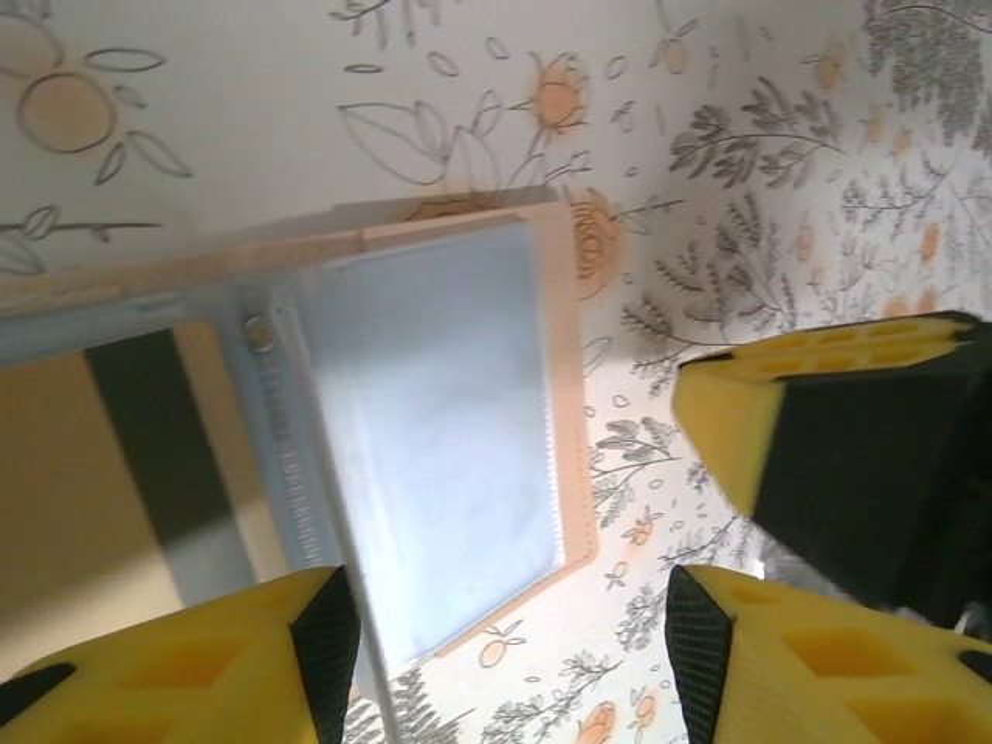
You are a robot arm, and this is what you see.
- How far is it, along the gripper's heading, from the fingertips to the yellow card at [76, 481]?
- Moving straight along its axis, the tool tip reaches the level of the yellow card at [76, 481] after 0.3 inches.
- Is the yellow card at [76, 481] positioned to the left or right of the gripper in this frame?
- In this image, the yellow card at [76, 481] sits on the gripper's left.
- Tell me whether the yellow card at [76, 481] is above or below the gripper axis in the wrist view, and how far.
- Relative to where the jaws point in the wrist view, the yellow card at [76, 481] is 0.6 inches up.
